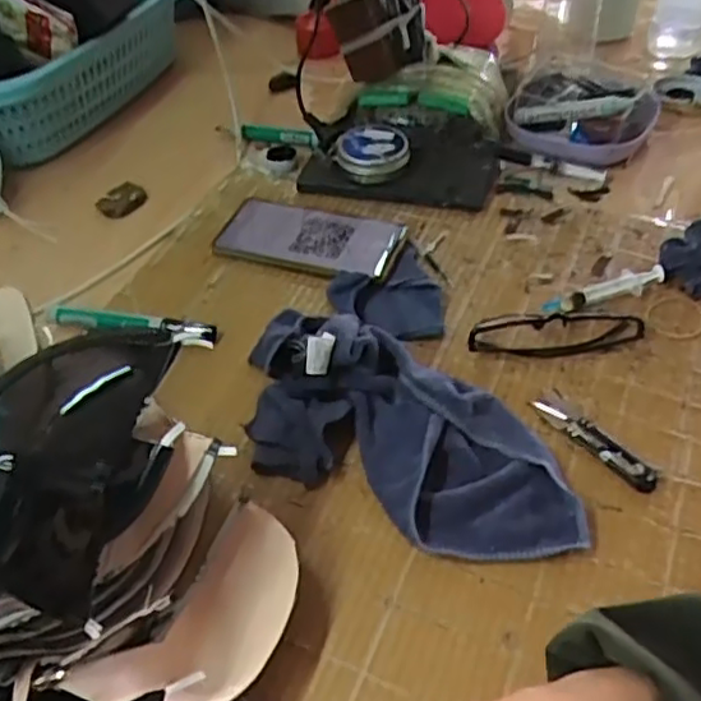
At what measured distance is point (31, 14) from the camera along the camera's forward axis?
749 mm

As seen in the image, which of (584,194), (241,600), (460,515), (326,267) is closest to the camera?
(241,600)

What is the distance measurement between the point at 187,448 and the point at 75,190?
0.513 meters

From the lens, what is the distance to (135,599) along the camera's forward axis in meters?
0.407

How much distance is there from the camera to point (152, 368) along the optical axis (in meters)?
0.403

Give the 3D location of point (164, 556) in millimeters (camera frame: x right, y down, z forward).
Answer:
(-101, 111, 411)

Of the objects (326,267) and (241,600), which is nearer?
(241,600)

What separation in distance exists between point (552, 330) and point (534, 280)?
0.068 m

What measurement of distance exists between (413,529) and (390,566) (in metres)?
0.027

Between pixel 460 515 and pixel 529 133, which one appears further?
pixel 529 133

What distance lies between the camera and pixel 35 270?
786mm

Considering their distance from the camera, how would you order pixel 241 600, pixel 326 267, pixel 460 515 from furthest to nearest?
1. pixel 326 267
2. pixel 460 515
3. pixel 241 600

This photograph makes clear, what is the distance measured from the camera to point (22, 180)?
79.6cm

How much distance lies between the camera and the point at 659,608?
12.49 inches

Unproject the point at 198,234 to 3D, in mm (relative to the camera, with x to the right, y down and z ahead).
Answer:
(-147, -112, 747)

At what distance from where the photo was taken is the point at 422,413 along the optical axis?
519 mm

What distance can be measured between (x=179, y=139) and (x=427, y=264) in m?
0.342

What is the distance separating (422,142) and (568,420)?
347mm

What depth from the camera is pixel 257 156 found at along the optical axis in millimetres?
782

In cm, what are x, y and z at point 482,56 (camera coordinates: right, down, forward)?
(14.0, -31.3, 82.8)

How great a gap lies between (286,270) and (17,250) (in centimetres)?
29.1

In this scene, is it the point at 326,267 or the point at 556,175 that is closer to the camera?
the point at 326,267

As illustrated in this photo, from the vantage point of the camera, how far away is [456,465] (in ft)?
1.675
